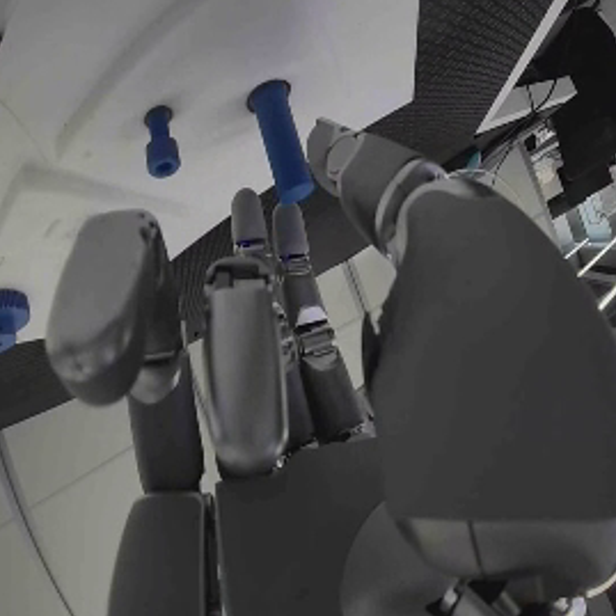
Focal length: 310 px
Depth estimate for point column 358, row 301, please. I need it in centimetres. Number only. 136
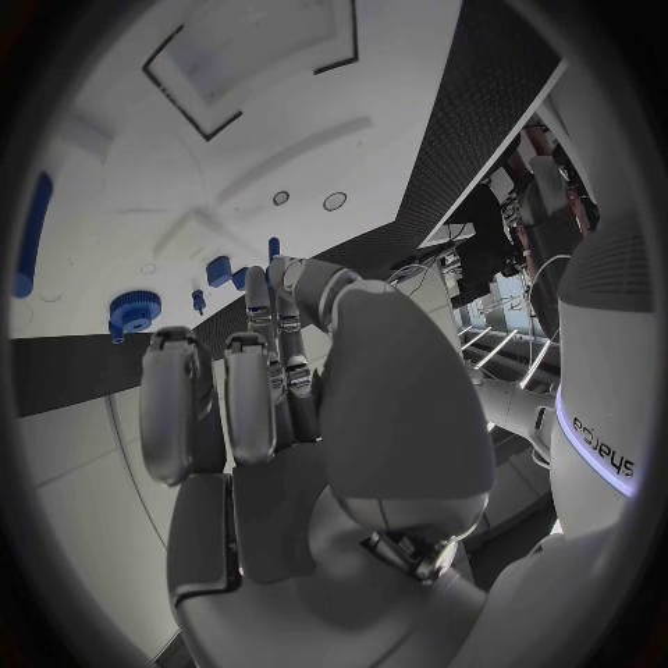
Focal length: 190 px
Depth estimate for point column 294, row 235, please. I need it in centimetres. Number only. 18
